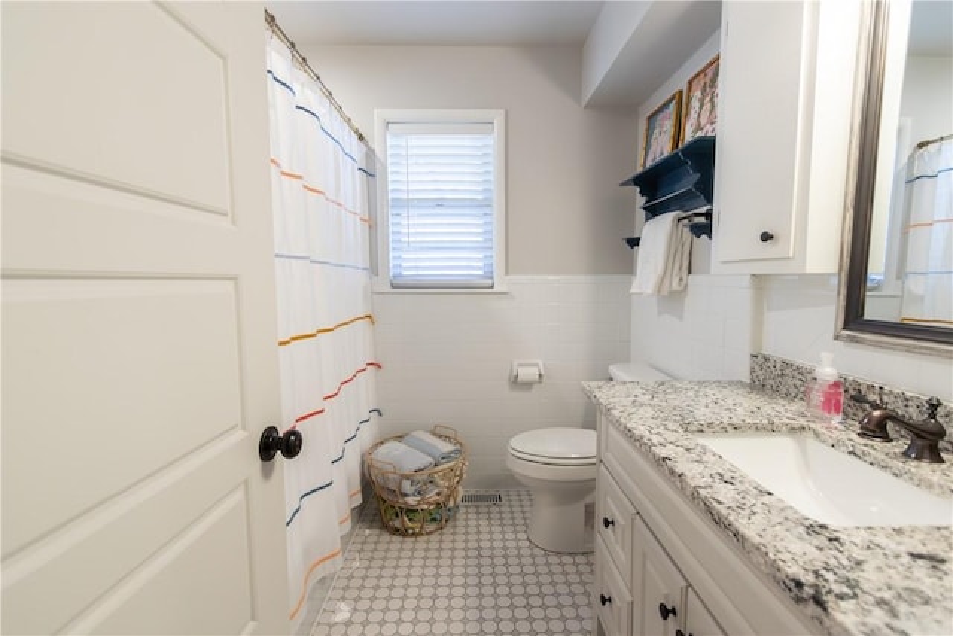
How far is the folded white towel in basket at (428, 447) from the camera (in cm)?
200.8
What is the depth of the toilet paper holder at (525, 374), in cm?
222.9
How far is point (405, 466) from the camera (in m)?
1.866
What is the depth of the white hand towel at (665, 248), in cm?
164.9
